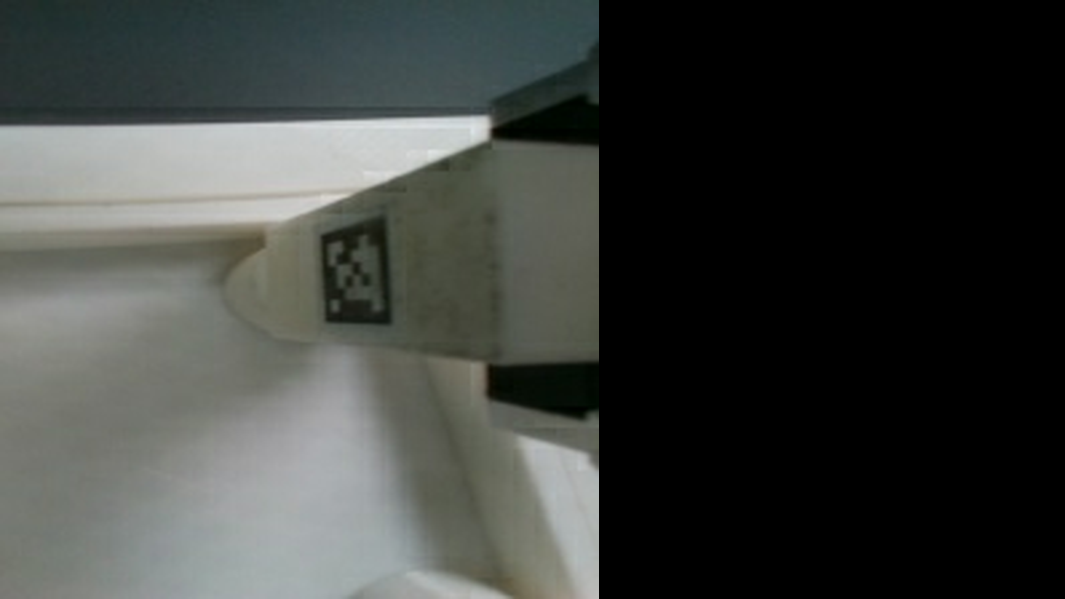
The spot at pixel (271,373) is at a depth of 13.9cm.
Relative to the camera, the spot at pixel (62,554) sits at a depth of 12.5cm.
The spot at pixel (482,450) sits 13.5cm from the camera.
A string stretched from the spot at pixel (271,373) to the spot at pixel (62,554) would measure 6.3cm.
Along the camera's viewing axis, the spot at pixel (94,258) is 13.4cm out.
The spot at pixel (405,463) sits 14.3cm from the camera.
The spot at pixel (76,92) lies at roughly 14.2cm from the camera.
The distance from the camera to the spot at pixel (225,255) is 14.0cm.
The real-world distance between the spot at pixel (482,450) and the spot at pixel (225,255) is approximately 7.8cm.
